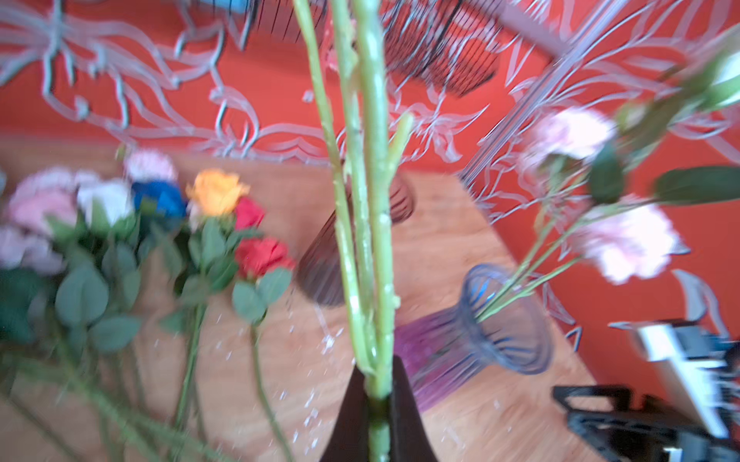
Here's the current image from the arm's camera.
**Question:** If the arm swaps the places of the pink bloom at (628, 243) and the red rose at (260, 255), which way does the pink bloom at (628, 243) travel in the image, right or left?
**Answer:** left

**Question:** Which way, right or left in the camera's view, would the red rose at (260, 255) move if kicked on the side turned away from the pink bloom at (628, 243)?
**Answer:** right

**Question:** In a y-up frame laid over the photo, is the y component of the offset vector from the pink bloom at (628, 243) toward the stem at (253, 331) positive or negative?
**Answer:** negative

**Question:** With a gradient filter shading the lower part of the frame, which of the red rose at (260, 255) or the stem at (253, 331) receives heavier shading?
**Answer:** the stem

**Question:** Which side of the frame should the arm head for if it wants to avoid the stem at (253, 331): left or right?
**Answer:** right

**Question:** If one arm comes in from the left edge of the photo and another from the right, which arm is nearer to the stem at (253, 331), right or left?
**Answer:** left

